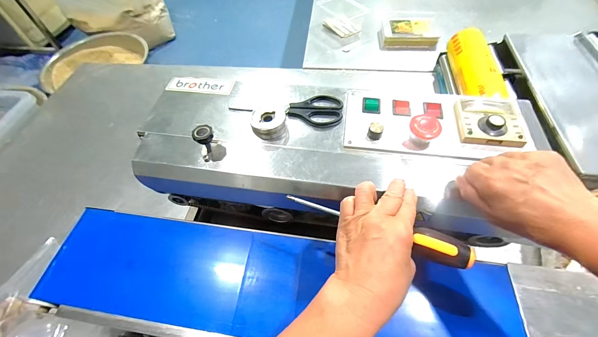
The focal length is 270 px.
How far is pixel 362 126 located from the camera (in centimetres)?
36.7

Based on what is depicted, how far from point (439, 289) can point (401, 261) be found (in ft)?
0.54

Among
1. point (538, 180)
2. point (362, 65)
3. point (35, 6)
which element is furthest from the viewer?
point (35, 6)

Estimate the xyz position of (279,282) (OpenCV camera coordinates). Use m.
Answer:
(-0.026, 0.152, 0.359)

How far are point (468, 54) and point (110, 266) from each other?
0.89 metres

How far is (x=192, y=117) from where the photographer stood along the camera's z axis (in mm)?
395

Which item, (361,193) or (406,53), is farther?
(406,53)

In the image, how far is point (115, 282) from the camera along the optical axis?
1.282ft

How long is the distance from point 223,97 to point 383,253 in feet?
1.04

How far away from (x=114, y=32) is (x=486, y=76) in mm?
2480

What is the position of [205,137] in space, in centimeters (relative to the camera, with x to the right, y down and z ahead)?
(-11.4, -3.8, 33.1)

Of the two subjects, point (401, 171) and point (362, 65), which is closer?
point (401, 171)

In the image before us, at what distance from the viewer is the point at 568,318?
0.32 m

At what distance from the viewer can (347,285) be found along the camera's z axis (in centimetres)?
23.7

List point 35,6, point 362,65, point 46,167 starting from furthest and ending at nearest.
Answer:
1. point 35,6
2. point 362,65
3. point 46,167

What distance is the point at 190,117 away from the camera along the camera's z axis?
1.296ft

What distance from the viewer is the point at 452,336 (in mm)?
323

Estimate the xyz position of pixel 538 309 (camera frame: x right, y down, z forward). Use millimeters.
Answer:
(292, 172, 330)

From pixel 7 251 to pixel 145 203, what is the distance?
254 mm

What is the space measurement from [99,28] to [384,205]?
2.58m

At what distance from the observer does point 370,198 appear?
272 millimetres

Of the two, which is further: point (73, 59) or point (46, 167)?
point (73, 59)

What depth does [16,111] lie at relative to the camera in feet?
2.46
